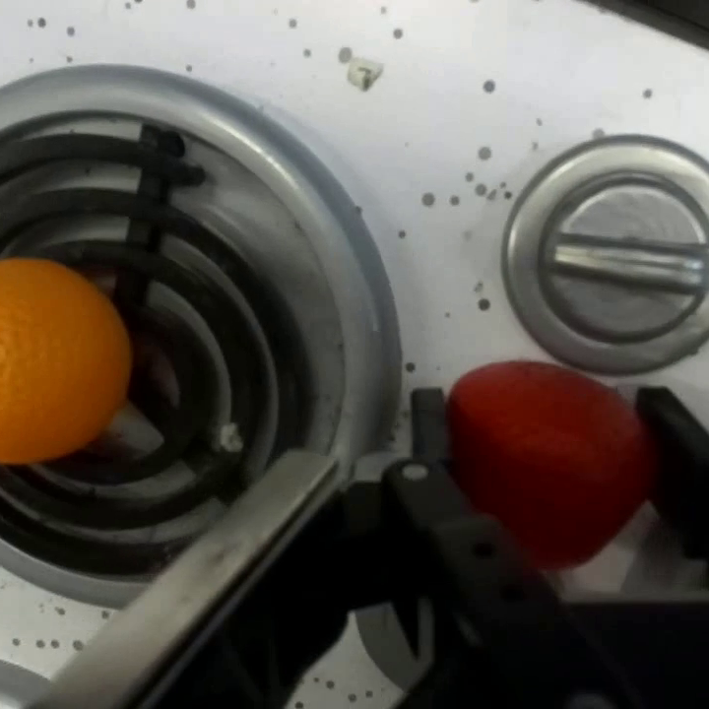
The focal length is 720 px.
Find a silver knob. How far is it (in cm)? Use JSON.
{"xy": [625, 255], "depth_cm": 16.4}
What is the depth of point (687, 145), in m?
0.166
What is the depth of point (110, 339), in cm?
16.1
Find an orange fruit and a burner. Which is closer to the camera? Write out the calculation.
Orange fruit: pixel (15, 359), depth ~ 14.7 cm
Burner: pixel (320, 265), depth ~ 17.5 cm
Depths: 14.7 < 17.5
Closer to the camera: orange fruit
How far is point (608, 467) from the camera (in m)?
0.145
